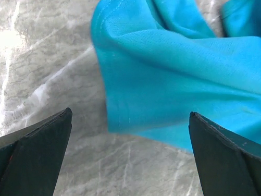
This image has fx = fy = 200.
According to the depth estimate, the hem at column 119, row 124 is 199mm from the camera.
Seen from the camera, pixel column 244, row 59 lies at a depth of 160mm.
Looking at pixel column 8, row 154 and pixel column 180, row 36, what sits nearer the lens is pixel column 8, row 154.
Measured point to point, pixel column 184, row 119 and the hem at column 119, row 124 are 63mm apart.
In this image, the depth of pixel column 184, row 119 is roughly 191mm.
